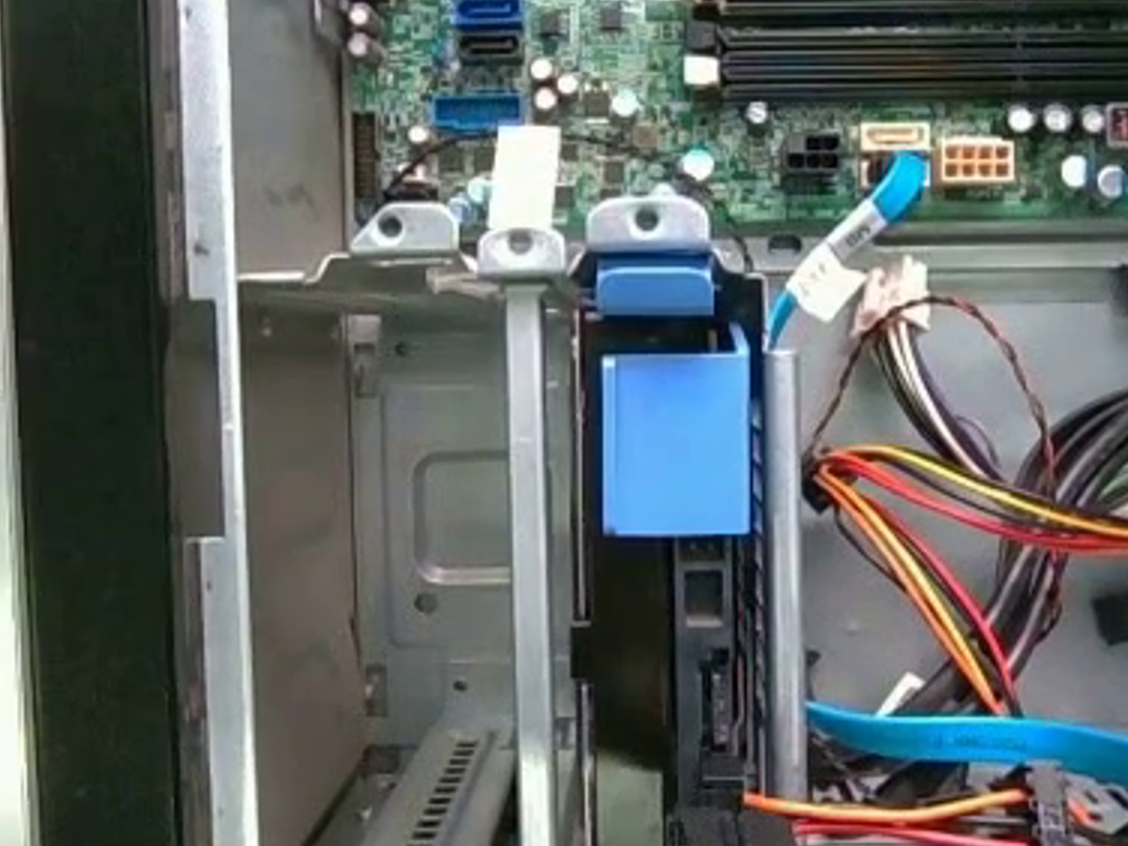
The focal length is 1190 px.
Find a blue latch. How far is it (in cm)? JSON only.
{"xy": [676, 412], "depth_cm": 17.0}
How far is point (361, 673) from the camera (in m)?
0.320
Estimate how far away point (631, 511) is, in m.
0.171
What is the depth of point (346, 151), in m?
0.306
